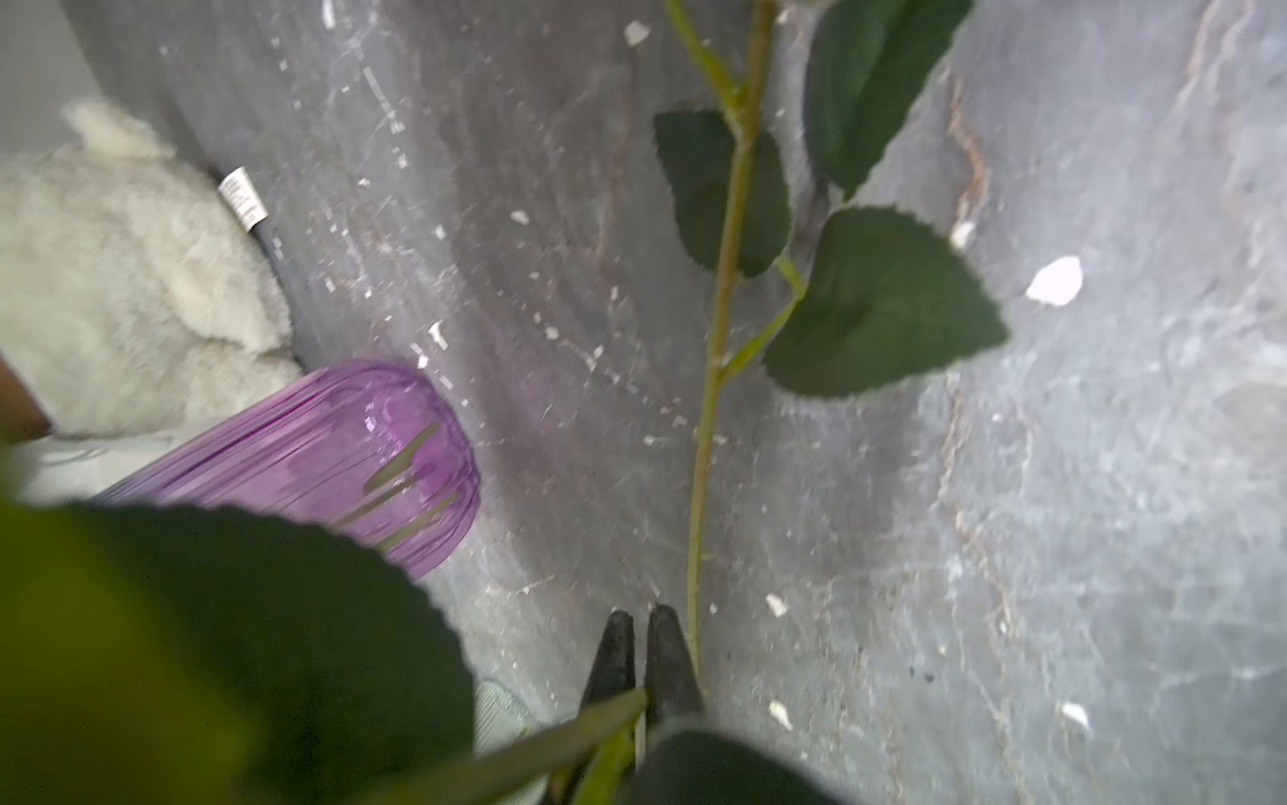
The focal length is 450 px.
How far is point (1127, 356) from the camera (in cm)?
7.8
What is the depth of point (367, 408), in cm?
20.9
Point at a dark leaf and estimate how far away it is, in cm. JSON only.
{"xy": [882, 43], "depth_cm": 7.9}
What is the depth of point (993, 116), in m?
0.07
